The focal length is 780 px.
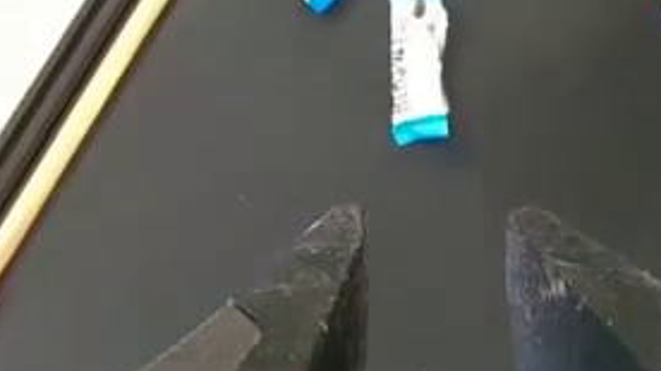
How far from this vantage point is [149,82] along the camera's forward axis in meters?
0.447

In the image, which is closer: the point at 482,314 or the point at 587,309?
the point at 587,309

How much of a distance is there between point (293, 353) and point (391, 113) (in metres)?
0.367

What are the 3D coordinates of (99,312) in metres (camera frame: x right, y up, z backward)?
(-0.122, -0.067, -0.428)

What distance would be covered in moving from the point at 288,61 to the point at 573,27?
16.3cm

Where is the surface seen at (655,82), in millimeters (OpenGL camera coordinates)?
(179, 57, -415)

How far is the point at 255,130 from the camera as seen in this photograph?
1.428 ft

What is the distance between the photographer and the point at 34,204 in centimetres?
43.9

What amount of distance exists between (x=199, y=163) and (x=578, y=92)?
0.213 meters

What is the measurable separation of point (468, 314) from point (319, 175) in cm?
10.8

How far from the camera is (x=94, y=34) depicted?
1.452ft

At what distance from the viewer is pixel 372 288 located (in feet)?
1.358

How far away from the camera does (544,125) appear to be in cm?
41.8

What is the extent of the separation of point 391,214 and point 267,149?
0.078 meters

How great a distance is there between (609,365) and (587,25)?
38.6cm

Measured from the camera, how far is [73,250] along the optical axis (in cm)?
43.5

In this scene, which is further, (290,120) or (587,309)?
(290,120)

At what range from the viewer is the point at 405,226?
16.44 inches

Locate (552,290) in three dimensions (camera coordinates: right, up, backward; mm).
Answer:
(24, -11, -85)

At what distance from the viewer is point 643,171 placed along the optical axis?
40.8 cm

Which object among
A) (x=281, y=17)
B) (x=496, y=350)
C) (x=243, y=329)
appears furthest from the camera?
(x=281, y=17)

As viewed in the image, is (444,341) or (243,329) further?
(444,341)

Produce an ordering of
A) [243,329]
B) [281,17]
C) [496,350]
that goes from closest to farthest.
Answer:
[243,329], [496,350], [281,17]
